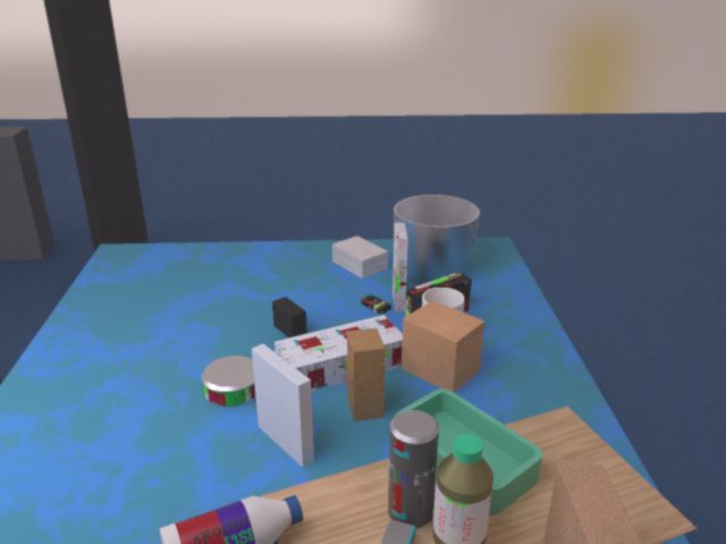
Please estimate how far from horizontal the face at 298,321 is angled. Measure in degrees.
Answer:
89 degrees.
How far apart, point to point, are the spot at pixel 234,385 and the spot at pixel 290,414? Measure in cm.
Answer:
14.8cm.
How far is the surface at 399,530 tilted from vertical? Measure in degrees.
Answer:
90 degrees.
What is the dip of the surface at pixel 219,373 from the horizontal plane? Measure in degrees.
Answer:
0 degrees.
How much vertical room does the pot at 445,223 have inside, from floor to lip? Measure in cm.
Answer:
13.1cm.
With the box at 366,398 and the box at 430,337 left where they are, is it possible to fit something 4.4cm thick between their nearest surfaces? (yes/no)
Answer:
Yes.
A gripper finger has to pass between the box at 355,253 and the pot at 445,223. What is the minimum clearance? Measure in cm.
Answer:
2.0cm.
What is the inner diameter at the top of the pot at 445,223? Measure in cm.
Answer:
15.5cm.
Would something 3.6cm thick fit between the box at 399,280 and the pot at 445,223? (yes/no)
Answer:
No.
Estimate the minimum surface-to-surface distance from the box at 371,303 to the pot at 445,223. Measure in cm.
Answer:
9.7cm.
